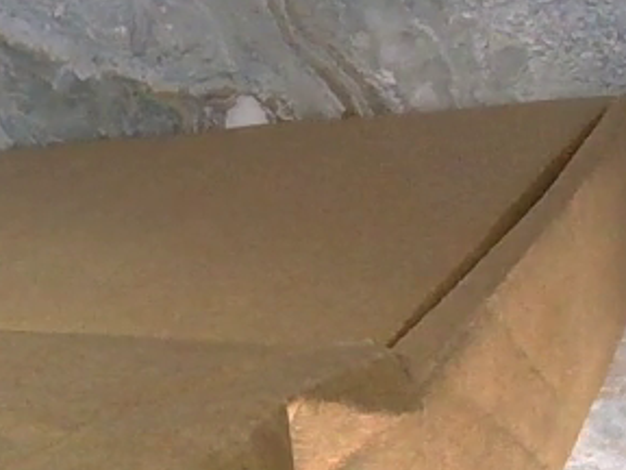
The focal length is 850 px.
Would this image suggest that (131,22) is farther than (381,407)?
Yes

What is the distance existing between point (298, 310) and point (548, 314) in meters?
0.057

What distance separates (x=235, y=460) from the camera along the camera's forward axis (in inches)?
3.16

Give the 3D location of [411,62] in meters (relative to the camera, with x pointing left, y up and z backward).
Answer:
(-0.032, 0.057, -0.282)

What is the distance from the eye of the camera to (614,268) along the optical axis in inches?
8.52

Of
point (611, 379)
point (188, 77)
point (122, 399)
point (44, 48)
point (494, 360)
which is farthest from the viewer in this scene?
point (44, 48)

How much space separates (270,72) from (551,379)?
0.175m

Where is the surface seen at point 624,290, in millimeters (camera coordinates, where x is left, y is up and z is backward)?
(-84, -15, -231)

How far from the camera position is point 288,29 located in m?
0.299

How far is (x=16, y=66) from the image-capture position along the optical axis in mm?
359

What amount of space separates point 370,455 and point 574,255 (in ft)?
0.300

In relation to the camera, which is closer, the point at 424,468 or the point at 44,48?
the point at 424,468

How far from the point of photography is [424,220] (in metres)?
0.165

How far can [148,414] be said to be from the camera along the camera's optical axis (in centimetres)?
9.1

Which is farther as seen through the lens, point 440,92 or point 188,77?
point 188,77

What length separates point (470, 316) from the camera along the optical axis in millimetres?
127

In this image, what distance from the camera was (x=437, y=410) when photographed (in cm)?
11.9

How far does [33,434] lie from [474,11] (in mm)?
216

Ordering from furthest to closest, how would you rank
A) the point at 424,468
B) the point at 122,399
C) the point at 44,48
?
1. the point at 44,48
2. the point at 424,468
3. the point at 122,399

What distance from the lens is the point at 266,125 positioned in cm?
30.4

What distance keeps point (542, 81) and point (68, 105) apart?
19.3cm

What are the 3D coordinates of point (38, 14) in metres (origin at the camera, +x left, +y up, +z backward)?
(0.113, 0.091, -0.347)
